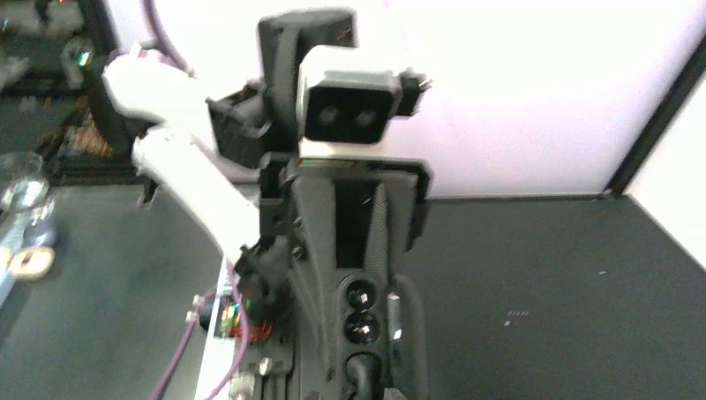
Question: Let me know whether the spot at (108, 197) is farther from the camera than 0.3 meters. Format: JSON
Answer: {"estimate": true}

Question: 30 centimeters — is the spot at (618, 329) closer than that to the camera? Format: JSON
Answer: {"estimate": false}

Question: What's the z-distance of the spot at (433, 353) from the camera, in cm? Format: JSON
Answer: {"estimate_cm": 52.8}

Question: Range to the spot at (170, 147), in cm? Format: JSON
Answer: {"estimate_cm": 44.6}

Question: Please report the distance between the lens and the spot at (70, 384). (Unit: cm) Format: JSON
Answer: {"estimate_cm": 46.2}

